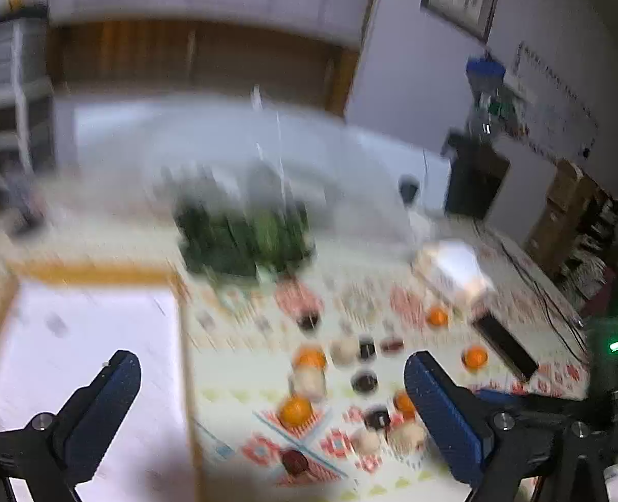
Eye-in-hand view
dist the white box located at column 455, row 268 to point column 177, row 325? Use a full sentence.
Going straight from the white box located at column 455, row 268 to point column 177, row 325 covers 18 inches.

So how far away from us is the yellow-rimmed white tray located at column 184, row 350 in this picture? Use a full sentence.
Along the camera's viewing axis, the yellow-rimmed white tray located at column 184, row 350 is 12 inches out.

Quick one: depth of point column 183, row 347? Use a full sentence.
Relative to the camera, point column 183, row 347 sits at a depth of 12 inches.

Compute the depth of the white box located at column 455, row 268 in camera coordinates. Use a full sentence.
The distance between the lens and the white box located at column 455, row 268 is 21 inches.

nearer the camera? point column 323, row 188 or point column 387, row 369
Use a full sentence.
Comparing point column 323, row 188 and point column 387, row 369, the smaller distance from the camera belongs to point column 387, row 369.

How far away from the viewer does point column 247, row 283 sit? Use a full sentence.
Measured from the camera, point column 247, row 283 is 16 inches away.

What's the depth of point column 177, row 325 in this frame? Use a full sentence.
From the look of it, point column 177, row 325 is 13 inches from the camera.

